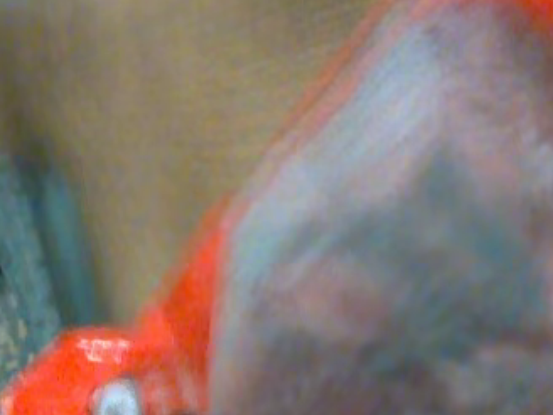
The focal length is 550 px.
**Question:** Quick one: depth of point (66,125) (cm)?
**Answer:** 47.3 cm or so.

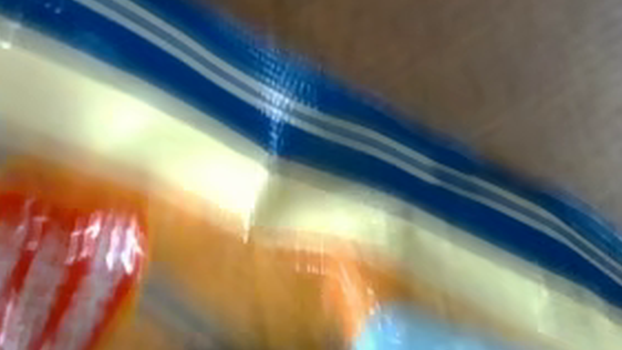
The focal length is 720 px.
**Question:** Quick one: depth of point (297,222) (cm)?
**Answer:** 10.0 cm or so.

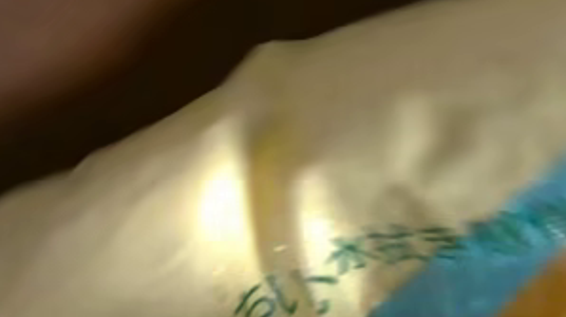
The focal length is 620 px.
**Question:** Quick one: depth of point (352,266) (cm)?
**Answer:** 9.0 cm or so.

